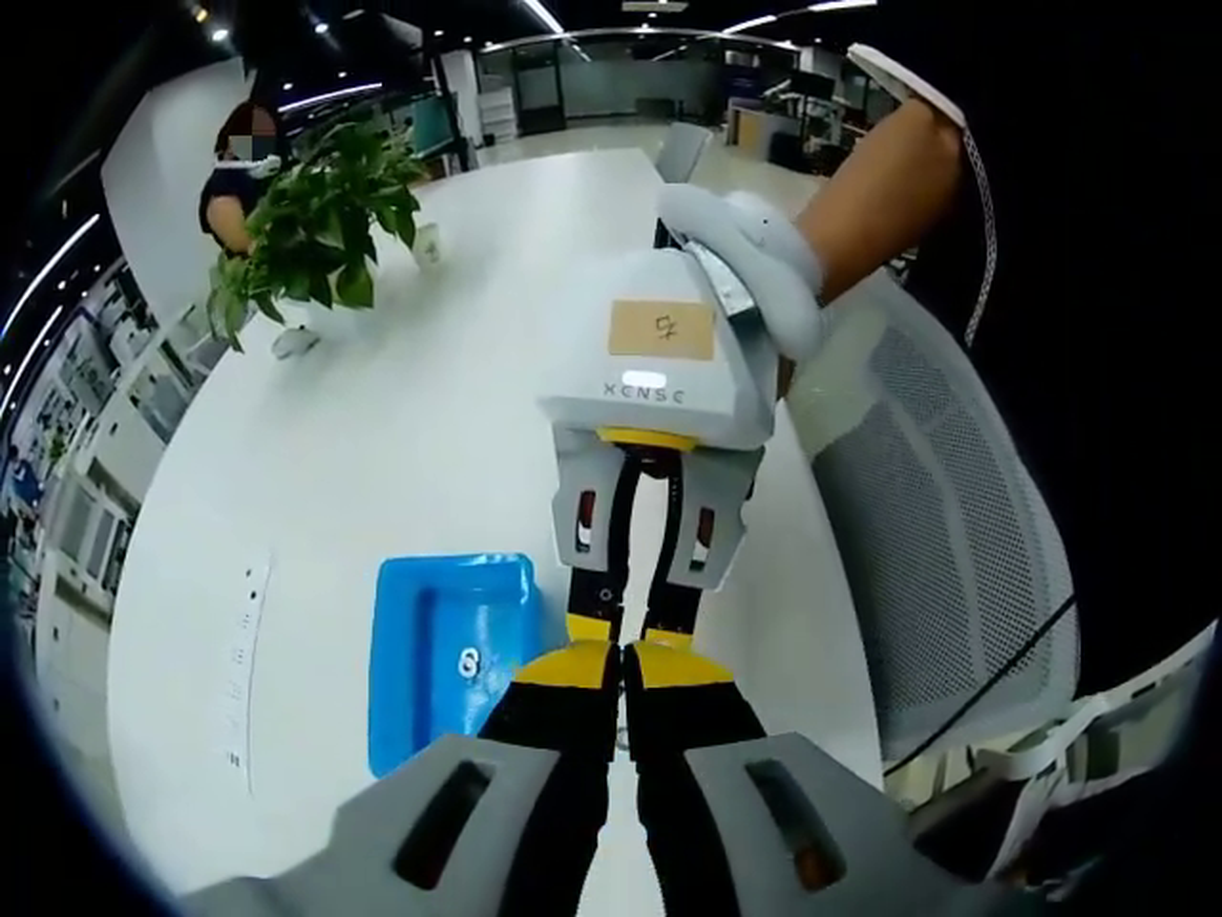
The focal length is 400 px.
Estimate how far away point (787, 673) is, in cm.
24.7
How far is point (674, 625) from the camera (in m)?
0.160
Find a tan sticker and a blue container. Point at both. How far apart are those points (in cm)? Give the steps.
Tan sticker: pixel (646, 325), depth: about 9.5 cm
Blue container: pixel (447, 612), depth: about 28.7 cm
Offset in the image plane: about 21.1 cm
Depth offset = 28.7 - 9.5 = 19.2 cm
Straight-line distance = sqrt(offset in the image plane^2 + depth offset^2) = sqrt(21.1^2 + 19.2^2) = 28.5 cm
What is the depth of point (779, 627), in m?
0.269
